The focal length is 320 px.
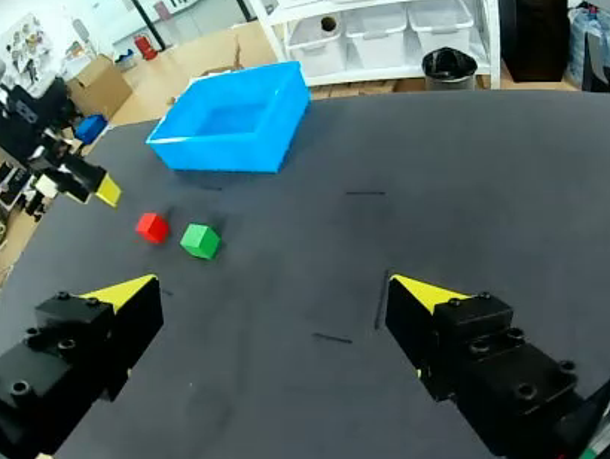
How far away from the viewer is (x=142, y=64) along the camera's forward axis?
3365mm

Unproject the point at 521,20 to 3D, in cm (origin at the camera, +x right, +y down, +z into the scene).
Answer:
(103.2, -88.3, 94.6)

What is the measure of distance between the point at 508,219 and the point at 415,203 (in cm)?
10.0

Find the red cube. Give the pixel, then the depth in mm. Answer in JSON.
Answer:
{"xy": [152, 227], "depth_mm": 398}

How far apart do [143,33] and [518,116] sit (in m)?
4.546

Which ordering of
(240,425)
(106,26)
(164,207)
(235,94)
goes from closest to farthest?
1. (240,425)
2. (164,207)
3. (235,94)
4. (106,26)

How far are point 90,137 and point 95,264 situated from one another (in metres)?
2.870

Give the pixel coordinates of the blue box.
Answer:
[232, 125]

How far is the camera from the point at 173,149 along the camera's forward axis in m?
0.434

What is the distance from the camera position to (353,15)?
4.218 ft

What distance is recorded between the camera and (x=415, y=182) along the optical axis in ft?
1.065

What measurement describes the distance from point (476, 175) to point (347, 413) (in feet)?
0.862

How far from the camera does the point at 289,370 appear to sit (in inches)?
10.43

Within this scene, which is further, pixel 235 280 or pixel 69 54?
pixel 69 54

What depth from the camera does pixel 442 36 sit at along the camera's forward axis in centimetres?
111.8

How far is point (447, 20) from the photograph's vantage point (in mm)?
1143

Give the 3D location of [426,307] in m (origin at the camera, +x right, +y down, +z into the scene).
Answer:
(0.036, 0.024, 0.087)

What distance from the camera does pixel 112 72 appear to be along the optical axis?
99.39 inches
